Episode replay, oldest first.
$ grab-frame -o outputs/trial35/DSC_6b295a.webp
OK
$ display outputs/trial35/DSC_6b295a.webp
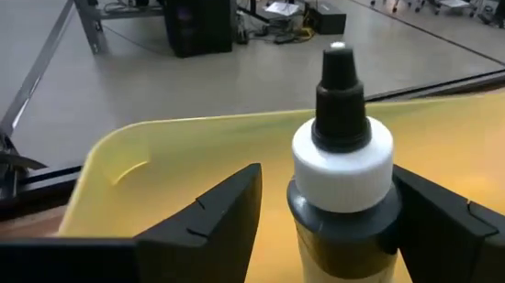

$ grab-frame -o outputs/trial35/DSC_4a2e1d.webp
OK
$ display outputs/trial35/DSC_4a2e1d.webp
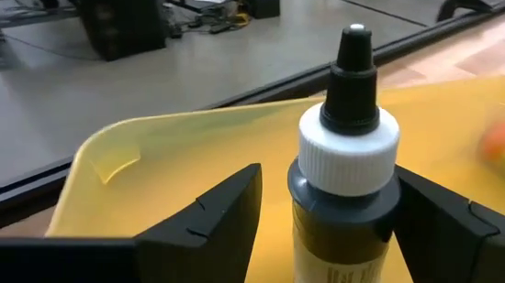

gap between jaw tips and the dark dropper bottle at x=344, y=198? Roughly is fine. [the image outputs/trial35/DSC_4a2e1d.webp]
3 cm
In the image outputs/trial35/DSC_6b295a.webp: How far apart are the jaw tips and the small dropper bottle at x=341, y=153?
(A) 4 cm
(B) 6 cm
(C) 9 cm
A
